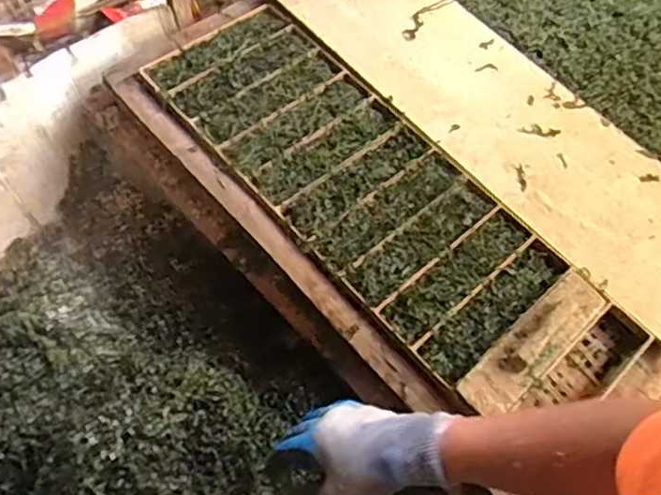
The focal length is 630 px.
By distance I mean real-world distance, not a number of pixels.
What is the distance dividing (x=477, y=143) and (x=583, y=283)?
236 millimetres

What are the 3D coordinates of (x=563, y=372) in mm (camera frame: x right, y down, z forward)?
(271, 145, 727)

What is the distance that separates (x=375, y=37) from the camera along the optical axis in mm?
925

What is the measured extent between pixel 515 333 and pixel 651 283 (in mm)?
213

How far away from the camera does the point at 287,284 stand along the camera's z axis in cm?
79.0

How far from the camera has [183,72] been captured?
0.887m

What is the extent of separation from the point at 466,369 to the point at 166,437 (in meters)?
0.323

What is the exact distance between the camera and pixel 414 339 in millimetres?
713

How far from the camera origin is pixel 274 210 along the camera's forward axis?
786mm

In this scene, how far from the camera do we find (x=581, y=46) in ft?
3.220

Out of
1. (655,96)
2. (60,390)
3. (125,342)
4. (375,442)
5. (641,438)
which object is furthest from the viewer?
(655,96)

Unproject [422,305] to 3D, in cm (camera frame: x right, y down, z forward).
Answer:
(10.8, 6.7, 73.5)

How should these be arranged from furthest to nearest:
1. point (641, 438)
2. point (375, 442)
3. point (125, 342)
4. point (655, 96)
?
point (655, 96), point (125, 342), point (375, 442), point (641, 438)

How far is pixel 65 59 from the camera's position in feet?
2.966

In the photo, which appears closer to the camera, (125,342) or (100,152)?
(125,342)

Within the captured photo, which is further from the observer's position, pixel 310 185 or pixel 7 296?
pixel 7 296

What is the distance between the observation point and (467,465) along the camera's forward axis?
1.605ft

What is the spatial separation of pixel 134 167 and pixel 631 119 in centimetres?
73.7

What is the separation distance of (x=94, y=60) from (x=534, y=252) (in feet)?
2.232

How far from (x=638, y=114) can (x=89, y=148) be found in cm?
83.7

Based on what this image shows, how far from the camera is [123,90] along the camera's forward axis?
0.881 metres

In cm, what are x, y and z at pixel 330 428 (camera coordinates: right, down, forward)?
(0.1, 15.3, 55.0)
